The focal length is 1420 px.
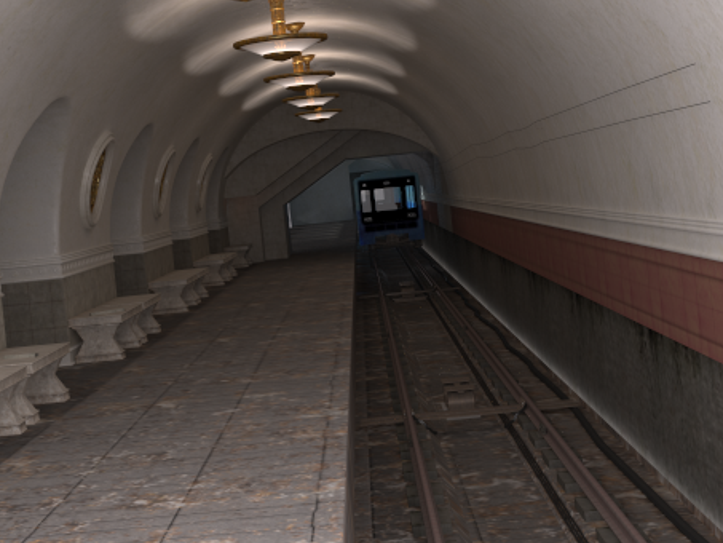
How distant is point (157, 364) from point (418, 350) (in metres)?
9.28

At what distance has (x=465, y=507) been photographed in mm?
12237

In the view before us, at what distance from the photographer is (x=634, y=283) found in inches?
472

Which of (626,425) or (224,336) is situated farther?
(224,336)

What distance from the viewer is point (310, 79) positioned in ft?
63.5

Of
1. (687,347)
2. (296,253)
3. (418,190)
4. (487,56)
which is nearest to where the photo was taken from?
(687,347)

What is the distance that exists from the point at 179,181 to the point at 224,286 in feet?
7.37

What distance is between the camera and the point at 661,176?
1031 centimetres

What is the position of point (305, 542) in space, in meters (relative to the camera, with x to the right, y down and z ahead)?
(-0.27, 1.29, 6.82)

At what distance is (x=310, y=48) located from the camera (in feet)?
76.5

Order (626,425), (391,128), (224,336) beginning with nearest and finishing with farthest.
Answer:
1. (626,425)
2. (224,336)
3. (391,128)

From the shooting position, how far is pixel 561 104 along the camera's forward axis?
534 inches

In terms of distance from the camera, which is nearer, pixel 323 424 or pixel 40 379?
pixel 323 424

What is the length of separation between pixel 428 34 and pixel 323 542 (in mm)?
11699

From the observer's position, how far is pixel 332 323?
57.9ft

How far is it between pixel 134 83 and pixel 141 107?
1518mm

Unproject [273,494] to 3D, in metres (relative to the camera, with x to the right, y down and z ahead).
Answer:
(-0.49, 1.24, 7.95)

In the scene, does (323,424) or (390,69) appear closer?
(323,424)

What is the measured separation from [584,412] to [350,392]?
14.2 feet

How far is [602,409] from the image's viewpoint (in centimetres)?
1509

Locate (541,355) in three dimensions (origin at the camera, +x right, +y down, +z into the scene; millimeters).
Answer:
(2501, 1158, 19983)

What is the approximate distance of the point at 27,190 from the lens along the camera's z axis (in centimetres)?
1546

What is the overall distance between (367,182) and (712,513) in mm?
36682
